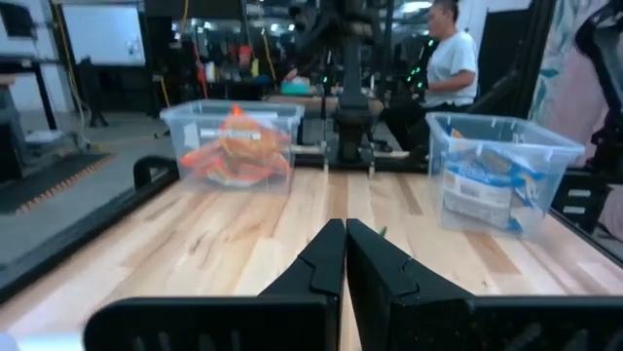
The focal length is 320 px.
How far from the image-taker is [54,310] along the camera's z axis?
1.062 ft

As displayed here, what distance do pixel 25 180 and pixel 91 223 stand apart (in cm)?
320.8

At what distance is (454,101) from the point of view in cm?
217.3

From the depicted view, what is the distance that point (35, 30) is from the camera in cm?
317.0

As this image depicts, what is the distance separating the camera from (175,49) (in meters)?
3.980

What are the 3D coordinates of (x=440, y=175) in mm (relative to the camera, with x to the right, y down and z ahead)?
(209, -3, 522)

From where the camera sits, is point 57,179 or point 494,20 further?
point 494,20

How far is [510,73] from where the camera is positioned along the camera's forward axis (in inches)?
26.29

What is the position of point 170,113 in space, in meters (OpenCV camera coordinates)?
(-0.274, -0.122, 0.597)

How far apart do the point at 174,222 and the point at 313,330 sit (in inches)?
20.37

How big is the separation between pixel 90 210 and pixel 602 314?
282.6 centimetres

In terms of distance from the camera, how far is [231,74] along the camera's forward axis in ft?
12.552

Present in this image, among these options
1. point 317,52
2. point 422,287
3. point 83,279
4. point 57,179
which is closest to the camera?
point 422,287

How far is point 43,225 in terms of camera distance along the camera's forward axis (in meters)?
2.069

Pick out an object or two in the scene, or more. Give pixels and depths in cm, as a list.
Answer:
- white shirt [453, 58]: 201.1 cm

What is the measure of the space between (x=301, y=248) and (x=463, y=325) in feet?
1.376

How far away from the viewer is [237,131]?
0.565m

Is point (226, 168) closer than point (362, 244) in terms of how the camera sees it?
No
